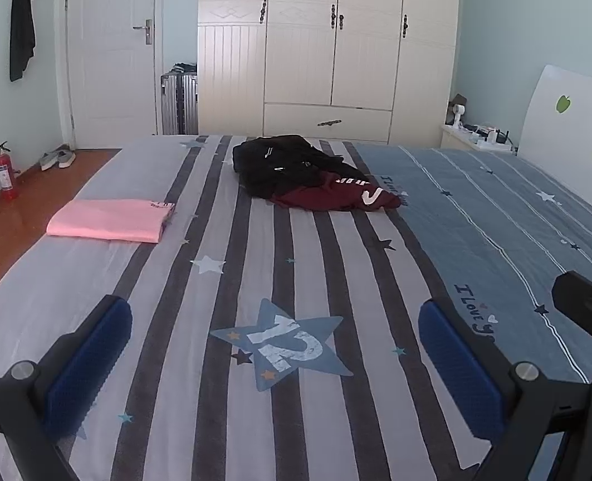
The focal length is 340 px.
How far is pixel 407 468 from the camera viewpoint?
1.135 feet

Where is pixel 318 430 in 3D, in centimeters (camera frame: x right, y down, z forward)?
(3.2, 24.5, 39.4)

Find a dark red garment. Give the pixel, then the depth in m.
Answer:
(341,193), 0.905 m

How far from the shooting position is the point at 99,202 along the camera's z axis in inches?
30.66

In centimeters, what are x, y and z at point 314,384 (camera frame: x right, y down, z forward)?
(2.8, 20.4, 45.5)

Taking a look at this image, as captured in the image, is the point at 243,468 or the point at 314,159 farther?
the point at 314,159

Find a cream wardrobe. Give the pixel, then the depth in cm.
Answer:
(329, 9), 155.3 cm

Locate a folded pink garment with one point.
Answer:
(110, 218)

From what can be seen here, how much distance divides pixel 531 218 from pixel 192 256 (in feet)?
3.329

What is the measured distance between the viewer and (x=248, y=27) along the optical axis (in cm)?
157.8

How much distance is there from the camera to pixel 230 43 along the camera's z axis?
5.317 ft

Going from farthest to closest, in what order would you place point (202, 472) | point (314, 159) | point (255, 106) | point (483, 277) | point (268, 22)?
point (255, 106)
point (268, 22)
point (314, 159)
point (483, 277)
point (202, 472)

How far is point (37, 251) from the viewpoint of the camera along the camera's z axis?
2.029 ft

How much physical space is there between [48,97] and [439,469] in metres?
2.883

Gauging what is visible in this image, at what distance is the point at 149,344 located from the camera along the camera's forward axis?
1.575ft

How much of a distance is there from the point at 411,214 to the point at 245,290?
0.520 meters

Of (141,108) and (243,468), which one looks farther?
(141,108)

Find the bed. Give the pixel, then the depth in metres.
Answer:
(185, 388), 0.426 metres

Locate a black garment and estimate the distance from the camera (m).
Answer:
[280, 163], 0.909 m

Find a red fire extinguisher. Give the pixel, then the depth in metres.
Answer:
(6,171), 1.499 metres

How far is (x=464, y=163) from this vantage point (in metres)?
1.290

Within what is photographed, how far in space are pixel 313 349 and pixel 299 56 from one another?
1.667m

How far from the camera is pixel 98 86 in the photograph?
2085 mm
